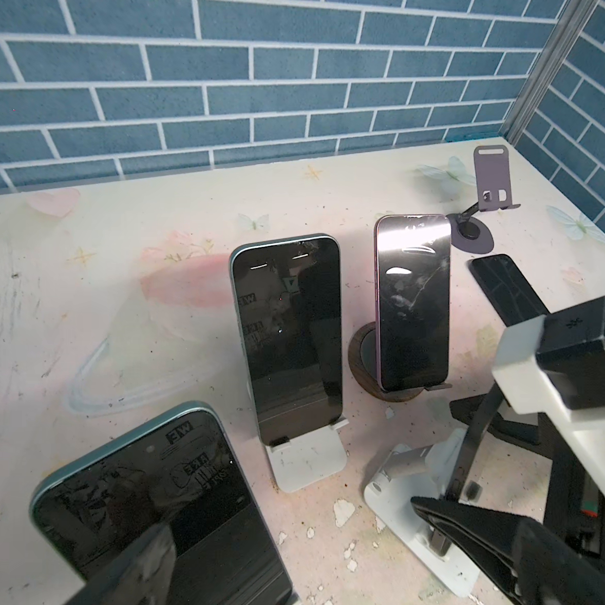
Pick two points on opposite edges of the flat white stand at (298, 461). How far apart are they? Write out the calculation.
Actual span: about 6.4 cm
Opposite edges: (273, 472), (342, 444)
Span in the image = sqrt((342 - 273)^2 + (472 - 444)^2) = 74 px
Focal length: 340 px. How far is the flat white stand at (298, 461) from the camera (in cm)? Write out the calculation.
Distance from the camera = focal length * actual span / span in the image = 340 * 6.4 / 74 = 29.4 cm
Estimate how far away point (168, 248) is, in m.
0.400
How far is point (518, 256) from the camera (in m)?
0.528
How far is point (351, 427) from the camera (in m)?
0.333
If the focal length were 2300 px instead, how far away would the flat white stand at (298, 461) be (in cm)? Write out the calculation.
Distance from the camera = focal length * actual span / span in the image = 2300 * 6.4 / 74 = 198.9 cm
